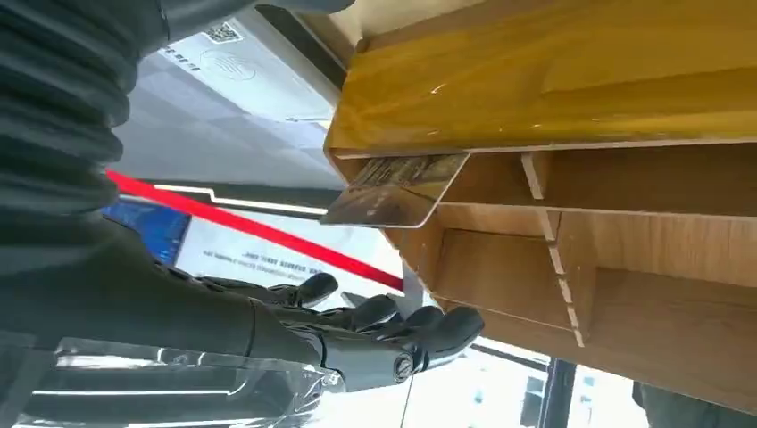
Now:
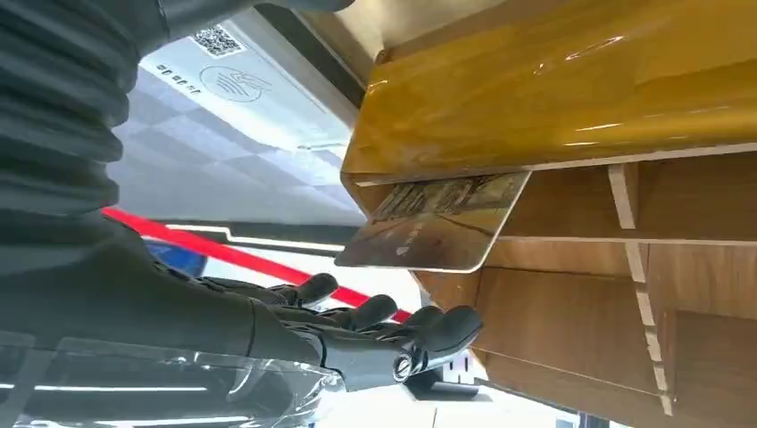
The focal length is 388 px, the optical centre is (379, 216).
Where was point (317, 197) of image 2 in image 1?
[303, 160]
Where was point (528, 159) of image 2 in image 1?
[467, 144]
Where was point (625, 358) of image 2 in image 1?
[552, 303]
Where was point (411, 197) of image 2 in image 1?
[380, 171]
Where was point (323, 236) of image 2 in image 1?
[309, 200]
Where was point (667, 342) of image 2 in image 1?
[581, 289]
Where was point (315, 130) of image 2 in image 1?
[302, 106]
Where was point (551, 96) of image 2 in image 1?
[486, 96]
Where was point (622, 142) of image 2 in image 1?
[529, 135]
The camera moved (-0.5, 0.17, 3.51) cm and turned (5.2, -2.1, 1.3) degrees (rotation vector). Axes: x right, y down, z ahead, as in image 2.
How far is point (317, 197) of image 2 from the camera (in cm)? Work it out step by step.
Same point in image 1: (303, 160)
Lens distortion: small
Without the rotation = (303, 160) rotated by (-5.2, 2.1, -1.3) degrees = (317, 197)
Shift in x = 317 − 317 = 0 px, too small to triangulate
Estimated depth ≈ 312.3 cm
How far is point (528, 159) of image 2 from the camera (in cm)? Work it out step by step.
Same point in image 1: (467, 144)
Lens distortion: small
Without the rotation = (467, 144) rotated by (-5.2, 2.1, -1.3) degrees = (480, 177)
Shift in x = 480 − 528 = -48 px
Pixels from centre = 480 − 379 = 101 px
Depth = (focal length × move right − pixels from centre × move ahead) / shift = (388 × (-0.5) − 101 × 3.51) / (-48) = (-194 − 354.51) / (-48) = -548.51 / (-48) = 11.4 cm
